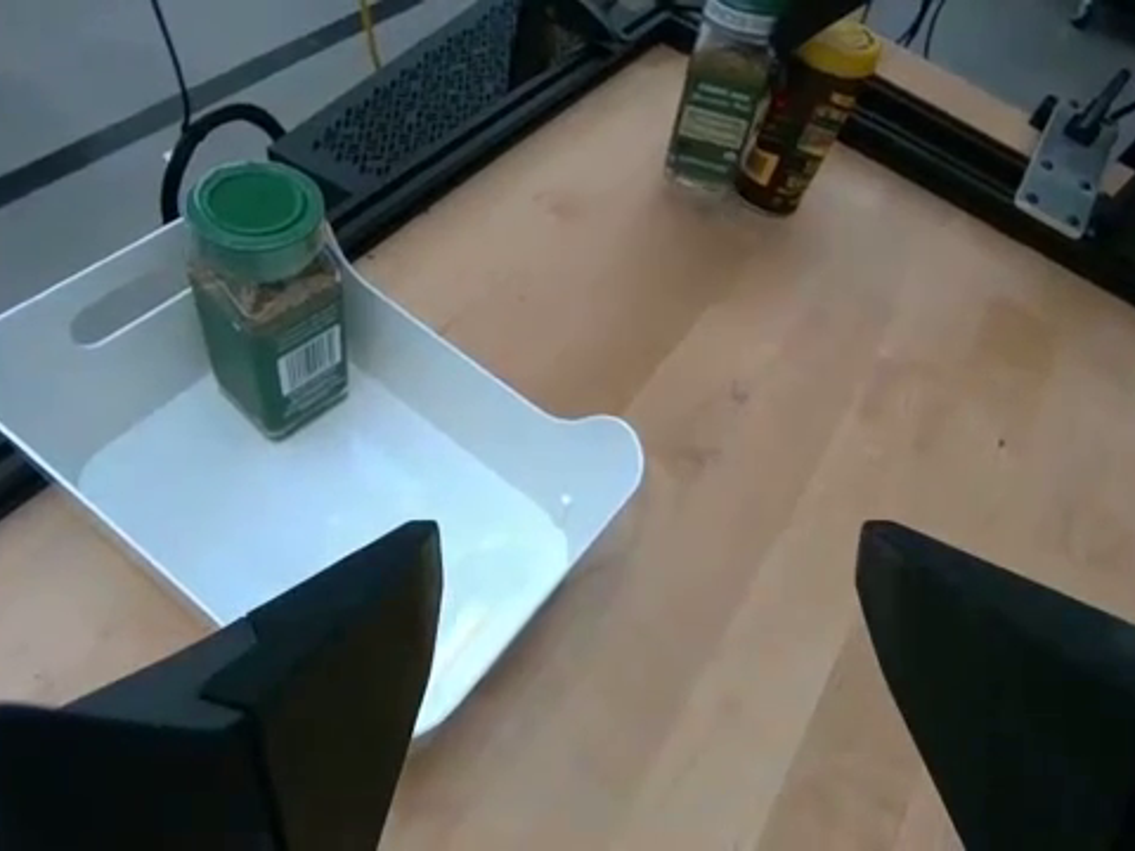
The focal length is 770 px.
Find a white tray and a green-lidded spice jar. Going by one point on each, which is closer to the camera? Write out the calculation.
White tray: at (235, 509), depth ~ 30.6 cm
Green-lidded spice jar: at (724, 91), depth ~ 44.6 cm
Comparison: 30.6 < 44.6
Closer: white tray
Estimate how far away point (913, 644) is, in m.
0.092
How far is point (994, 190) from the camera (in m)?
0.534
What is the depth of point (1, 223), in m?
1.393
